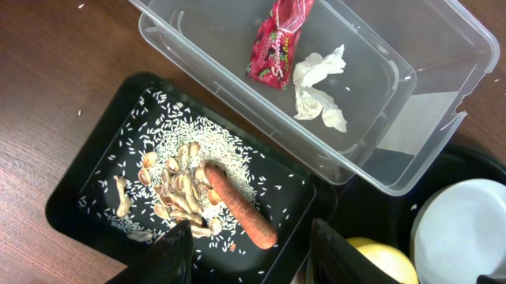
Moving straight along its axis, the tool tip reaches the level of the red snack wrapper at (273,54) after 24.4 cm.
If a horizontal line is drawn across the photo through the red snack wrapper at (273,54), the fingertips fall below it.
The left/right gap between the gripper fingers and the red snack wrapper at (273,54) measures 2.3 cm right.
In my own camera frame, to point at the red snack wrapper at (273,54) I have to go up.
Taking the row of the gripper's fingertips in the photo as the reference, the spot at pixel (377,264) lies below it.
